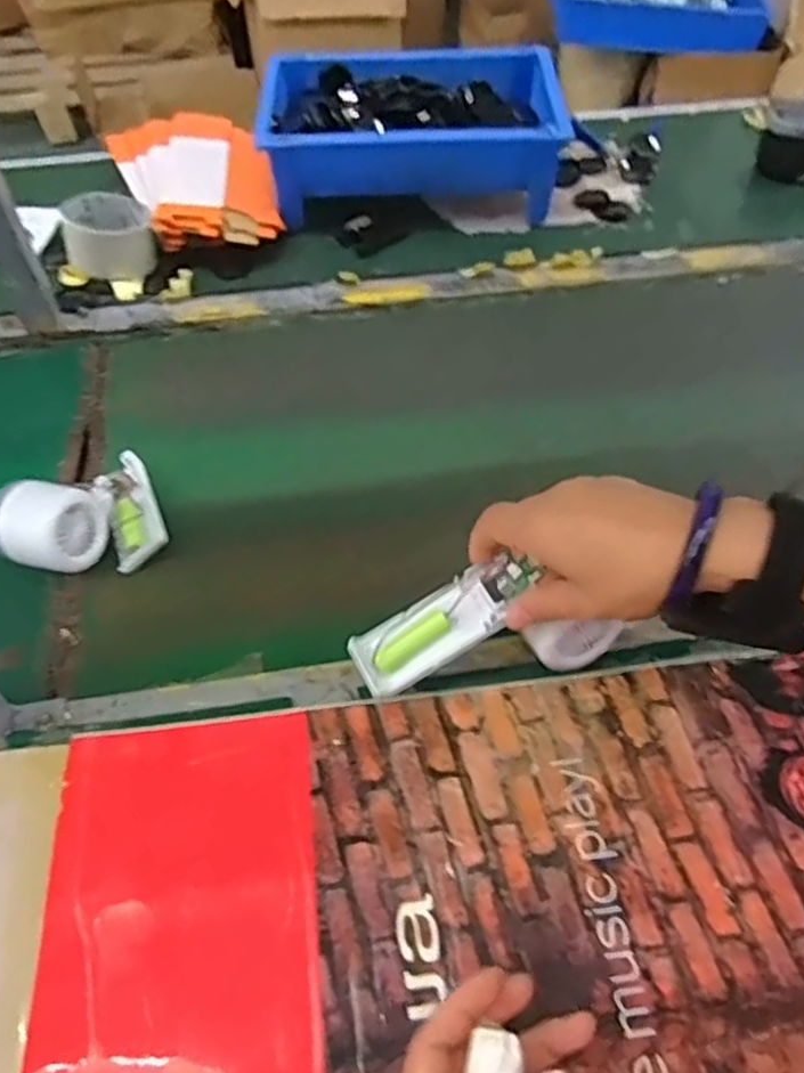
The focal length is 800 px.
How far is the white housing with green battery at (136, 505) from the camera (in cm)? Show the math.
Opposite edges: (119, 454), (150, 561)
True size ≈ 8.2 cm
Apparent size = √((150 - 119)² + (561 - 454)²) = 111 px
Depth = focal length × true size / apparent size = 800 × 8.2 / 111 = 59.1 cm
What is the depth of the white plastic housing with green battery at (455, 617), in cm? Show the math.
Opposite edges: (360, 678), (539, 569)
True size ≈ 12.0 cm
Apparent size = √((539 - 360)² + (678 - 569)²) = 210 px
Depth = focal length × true size / apparent size = 800 × 12.0 / 210 = 45.7 cm
